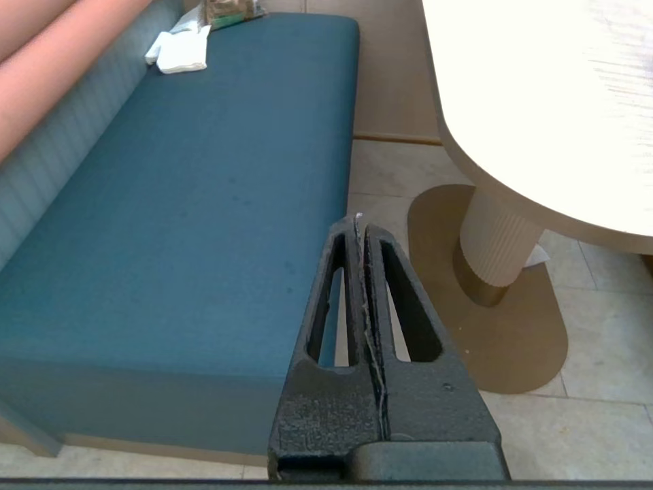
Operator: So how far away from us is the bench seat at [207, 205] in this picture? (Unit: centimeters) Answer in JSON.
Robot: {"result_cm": 78.6}
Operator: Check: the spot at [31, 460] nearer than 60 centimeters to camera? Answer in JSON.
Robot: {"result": false}
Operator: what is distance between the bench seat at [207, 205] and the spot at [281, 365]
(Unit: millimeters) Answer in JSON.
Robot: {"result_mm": 338}
